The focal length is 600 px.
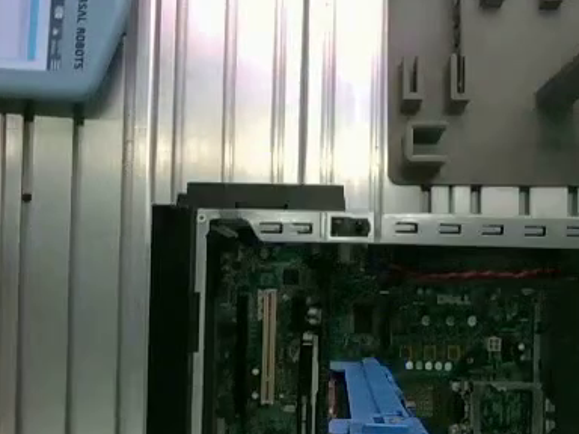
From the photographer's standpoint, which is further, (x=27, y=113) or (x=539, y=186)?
(x=27, y=113)

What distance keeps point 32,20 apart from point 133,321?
0.788ft

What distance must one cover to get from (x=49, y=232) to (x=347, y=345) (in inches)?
10.01

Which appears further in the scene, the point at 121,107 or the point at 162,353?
the point at 121,107

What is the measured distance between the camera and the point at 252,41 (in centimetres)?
50.3

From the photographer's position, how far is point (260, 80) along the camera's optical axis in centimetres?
49.9

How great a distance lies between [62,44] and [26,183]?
0.373ft

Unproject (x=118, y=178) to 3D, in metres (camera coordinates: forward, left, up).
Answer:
(0.497, 0.136, 0.029)

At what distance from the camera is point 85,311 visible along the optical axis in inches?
19.09

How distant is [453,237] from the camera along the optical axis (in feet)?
0.980

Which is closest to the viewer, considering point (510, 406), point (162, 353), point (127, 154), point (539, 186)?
point (162, 353)

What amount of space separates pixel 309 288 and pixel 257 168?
108 mm

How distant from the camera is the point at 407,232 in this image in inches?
11.82

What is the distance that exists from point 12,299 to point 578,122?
0.473m

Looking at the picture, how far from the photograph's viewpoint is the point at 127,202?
1.620 feet

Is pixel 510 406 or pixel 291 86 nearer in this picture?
pixel 510 406

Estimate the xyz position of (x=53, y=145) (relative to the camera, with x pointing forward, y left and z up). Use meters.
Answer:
(0.503, 0.188, 0.056)

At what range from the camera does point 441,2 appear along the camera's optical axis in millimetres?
487

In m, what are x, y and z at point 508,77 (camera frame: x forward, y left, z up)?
(0.476, -0.175, 0.111)

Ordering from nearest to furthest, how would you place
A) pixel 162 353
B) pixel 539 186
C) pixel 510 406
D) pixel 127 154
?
pixel 162 353, pixel 510 406, pixel 539 186, pixel 127 154

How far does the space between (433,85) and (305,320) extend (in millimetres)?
211

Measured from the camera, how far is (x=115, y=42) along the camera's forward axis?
475 millimetres

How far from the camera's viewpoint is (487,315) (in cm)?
44.5
